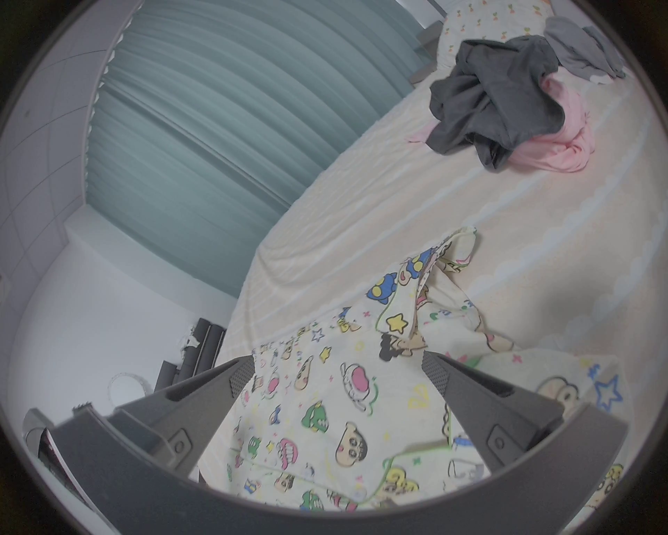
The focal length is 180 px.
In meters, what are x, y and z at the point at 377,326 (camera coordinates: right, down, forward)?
(0.049, 0.066, 0.195)

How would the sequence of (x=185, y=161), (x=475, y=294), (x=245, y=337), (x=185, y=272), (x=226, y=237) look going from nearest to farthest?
(x=475, y=294)
(x=245, y=337)
(x=185, y=161)
(x=226, y=237)
(x=185, y=272)

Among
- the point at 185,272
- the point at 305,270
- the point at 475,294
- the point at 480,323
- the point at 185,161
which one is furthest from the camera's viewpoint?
the point at 185,272

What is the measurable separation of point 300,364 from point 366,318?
148mm

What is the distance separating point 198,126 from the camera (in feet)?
2.952

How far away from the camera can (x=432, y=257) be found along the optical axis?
15.7 cm

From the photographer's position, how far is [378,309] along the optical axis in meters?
0.204

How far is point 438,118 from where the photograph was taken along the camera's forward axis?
12.65 inches

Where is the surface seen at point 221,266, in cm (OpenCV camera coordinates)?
(-129.5, -1.7, 188.3)

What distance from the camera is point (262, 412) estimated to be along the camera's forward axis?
275mm

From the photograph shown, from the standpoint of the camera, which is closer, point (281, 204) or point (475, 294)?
point (475, 294)

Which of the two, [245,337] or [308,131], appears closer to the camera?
[245,337]

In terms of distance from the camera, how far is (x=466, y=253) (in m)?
0.155

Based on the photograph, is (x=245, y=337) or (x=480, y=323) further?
(x=245, y=337)

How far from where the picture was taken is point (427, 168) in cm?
28.6

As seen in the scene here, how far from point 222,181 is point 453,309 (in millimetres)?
1677

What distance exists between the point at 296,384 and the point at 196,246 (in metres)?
2.042

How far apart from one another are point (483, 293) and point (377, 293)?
115mm

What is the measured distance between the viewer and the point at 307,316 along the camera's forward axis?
1.113 ft

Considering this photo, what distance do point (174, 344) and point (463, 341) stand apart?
8.513 ft

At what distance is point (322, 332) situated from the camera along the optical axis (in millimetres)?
274

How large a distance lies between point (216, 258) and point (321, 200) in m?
1.698

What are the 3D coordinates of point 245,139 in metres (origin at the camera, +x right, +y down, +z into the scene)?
(-0.640, -0.927, 1.050)
